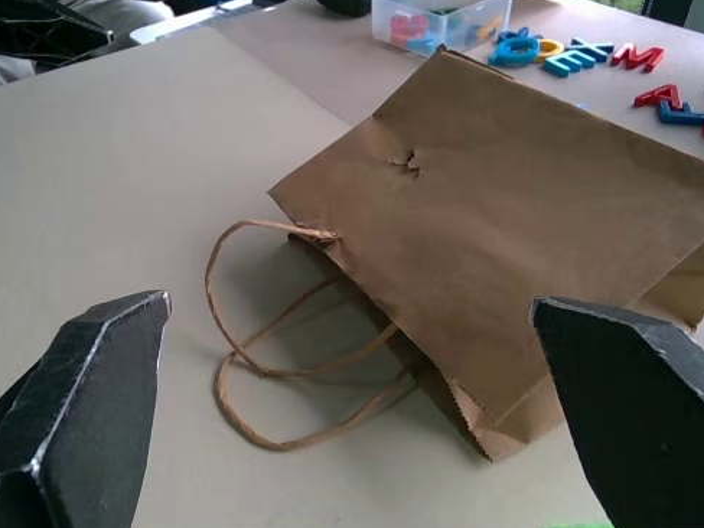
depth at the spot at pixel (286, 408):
29.3cm
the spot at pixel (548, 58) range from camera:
56.8cm
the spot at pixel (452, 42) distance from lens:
57.9cm
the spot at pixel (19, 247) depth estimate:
40.0cm
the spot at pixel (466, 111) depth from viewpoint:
34.6cm
